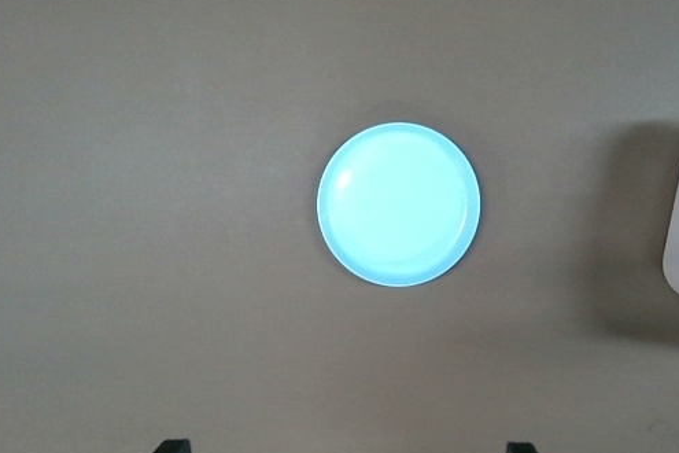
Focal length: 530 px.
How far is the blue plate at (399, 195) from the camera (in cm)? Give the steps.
True size ≈ 18.5 cm
Edge pixels: (398, 122), (398, 286)
Size in the image = 286 − 122 = 164 px
Distance = focal length × true size / size in the image = 530 × 18.5 / 164 = 59.8 cm
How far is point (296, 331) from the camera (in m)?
0.645
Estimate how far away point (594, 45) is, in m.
0.596
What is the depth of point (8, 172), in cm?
62.9
